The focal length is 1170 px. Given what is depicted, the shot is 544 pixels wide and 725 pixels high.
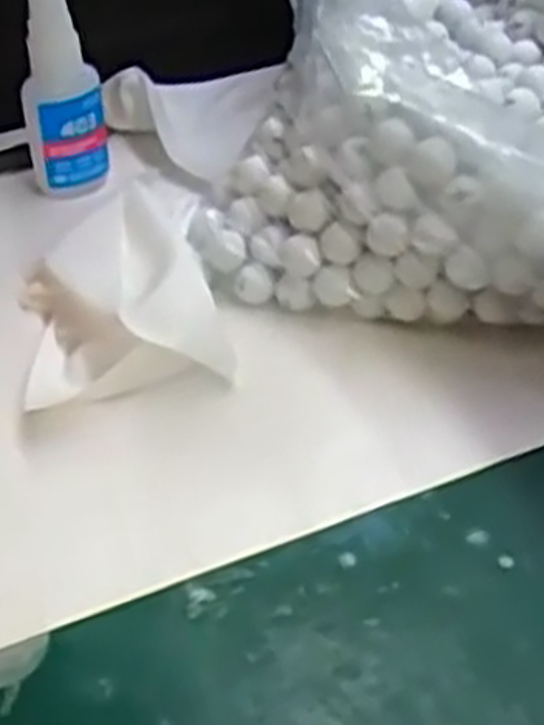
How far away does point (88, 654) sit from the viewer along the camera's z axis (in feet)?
1.16

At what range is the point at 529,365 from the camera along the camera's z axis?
1.457 ft

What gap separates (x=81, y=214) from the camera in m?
0.50

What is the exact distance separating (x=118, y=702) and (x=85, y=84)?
27.8 cm

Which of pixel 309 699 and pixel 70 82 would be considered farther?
pixel 70 82

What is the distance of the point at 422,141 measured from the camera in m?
0.42

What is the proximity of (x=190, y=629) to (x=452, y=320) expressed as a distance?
6.43 inches

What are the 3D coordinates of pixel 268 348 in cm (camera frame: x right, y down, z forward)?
(-0.1, -0.6, 46.0)

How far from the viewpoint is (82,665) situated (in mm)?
352

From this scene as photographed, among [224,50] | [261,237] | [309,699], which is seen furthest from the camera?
[224,50]

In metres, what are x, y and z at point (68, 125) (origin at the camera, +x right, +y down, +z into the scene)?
(-0.089, -0.103, 0.509)

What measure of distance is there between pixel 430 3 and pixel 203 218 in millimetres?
179

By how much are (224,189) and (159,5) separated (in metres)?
0.13

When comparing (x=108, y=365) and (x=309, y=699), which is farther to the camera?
(x=108, y=365)

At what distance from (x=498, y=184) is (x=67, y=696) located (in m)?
0.22

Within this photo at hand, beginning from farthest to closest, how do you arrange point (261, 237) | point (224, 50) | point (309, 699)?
point (224, 50) → point (261, 237) → point (309, 699)

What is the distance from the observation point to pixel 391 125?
0.43 meters

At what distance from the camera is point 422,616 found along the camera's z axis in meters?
0.36

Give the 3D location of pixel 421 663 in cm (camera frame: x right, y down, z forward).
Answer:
(4.4, 8.8, 34.8)

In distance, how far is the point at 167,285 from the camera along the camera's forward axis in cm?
43.6

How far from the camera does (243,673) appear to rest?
34.8 centimetres

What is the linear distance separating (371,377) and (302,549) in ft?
0.28

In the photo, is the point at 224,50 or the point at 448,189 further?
the point at 224,50
